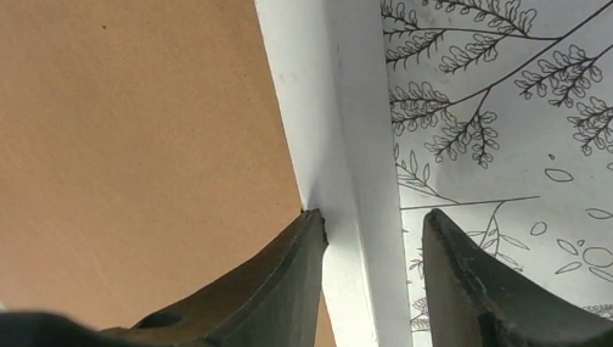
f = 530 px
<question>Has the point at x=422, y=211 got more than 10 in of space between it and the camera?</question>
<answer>no</answer>
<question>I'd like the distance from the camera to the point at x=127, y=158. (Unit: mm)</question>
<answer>The point at x=127, y=158 sits about 209 mm away.</answer>
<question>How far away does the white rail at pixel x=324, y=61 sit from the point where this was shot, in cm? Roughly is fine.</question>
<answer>It's 12 cm away.</answer>
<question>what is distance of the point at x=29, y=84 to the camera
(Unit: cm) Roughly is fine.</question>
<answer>21 cm or so.</answer>
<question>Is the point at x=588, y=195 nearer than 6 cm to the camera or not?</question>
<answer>no</answer>
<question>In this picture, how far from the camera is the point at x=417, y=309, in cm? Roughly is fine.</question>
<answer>Depth: 19 cm.</answer>
